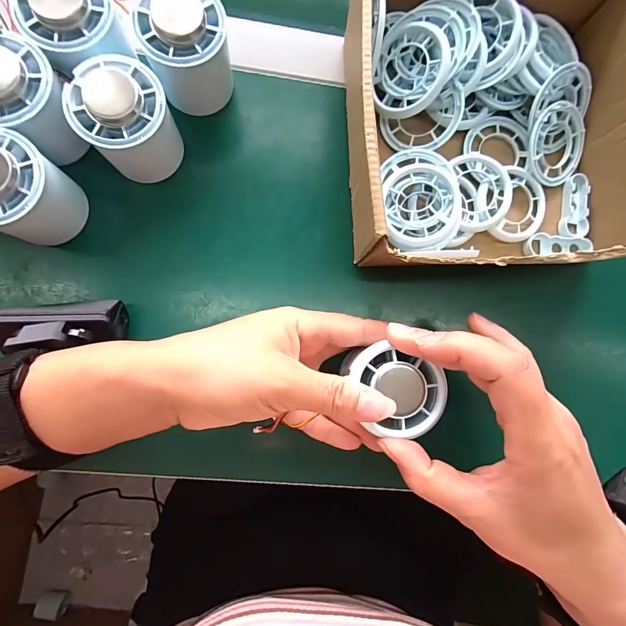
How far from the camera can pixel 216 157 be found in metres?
0.261

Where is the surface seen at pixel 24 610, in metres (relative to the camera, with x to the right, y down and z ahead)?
(-0.656, 0.676, 0.789)

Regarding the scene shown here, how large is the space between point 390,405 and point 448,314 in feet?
0.375

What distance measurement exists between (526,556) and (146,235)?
0.971ft

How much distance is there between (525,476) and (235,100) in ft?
0.992

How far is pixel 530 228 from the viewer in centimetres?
26.9

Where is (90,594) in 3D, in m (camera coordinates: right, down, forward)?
(-0.542, 0.685, 0.846)

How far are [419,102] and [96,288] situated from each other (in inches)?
10.17

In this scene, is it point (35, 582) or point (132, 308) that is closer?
point (132, 308)

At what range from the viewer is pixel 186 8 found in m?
0.203

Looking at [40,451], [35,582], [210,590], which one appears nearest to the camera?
[40,451]

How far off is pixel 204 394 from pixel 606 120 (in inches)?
13.13

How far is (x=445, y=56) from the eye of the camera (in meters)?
0.225

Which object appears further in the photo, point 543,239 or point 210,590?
point 210,590

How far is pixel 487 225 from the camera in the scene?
259 millimetres

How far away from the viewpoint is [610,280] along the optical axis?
14.02 inches

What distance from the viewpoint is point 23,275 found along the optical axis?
0.237m

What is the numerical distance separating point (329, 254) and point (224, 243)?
0.077 m

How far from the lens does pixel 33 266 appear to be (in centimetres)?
23.7

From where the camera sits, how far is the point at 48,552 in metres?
0.829

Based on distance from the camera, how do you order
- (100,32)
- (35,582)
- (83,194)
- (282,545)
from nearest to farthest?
(100,32)
(83,194)
(282,545)
(35,582)

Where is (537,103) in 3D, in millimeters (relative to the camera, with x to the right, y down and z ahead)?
(162, -151, 250)

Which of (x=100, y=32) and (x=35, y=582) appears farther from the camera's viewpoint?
(x=35, y=582)
